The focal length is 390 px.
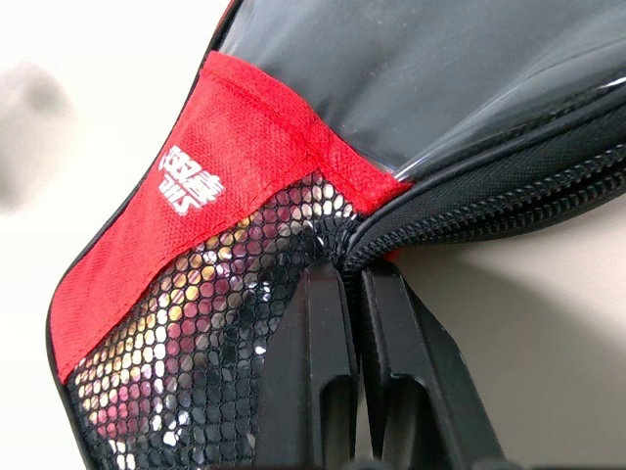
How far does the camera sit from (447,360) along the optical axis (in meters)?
0.06

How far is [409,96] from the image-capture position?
3.88 inches

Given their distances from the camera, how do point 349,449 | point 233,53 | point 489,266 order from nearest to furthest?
point 349,449 < point 489,266 < point 233,53

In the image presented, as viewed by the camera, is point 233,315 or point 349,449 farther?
point 233,315

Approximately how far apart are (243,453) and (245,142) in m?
0.08

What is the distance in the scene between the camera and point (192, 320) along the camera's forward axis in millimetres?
105

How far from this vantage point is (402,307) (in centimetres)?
7.0

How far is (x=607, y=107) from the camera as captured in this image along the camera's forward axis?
6.3 centimetres

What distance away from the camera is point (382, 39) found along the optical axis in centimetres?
10.4

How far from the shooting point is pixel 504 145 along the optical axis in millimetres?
71

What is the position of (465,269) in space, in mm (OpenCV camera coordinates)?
(39, 9, 95)

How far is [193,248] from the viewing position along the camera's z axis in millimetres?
107

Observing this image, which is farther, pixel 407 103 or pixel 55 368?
pixel 55 368

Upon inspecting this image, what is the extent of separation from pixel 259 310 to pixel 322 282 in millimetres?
29

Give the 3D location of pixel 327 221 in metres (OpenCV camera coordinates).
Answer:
(0.005, -0.003, 0.095)

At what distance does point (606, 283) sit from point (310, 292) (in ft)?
0.21

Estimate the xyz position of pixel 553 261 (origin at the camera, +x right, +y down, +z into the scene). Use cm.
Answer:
(5.6, 0.6, 8.7)

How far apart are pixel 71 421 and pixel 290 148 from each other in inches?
4.31

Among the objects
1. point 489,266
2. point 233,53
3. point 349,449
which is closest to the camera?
point 349,449

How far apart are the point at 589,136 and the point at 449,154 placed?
0.077 feet

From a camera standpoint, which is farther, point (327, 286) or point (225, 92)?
point (225, 92)

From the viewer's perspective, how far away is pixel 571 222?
0.283 feet
